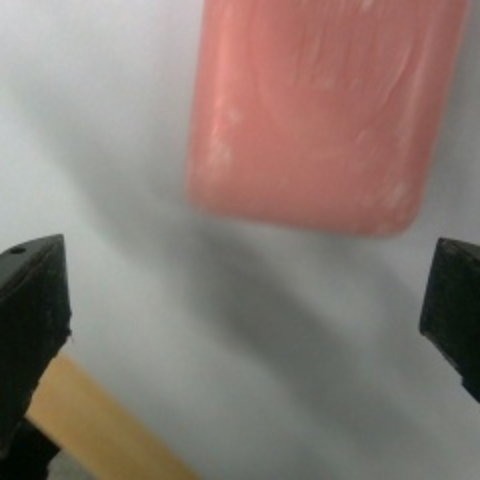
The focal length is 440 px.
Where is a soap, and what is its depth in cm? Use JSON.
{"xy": [327, 111], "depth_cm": 9.0}
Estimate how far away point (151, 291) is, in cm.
13.7
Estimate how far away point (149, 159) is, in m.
0.127
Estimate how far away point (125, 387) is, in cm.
14.7
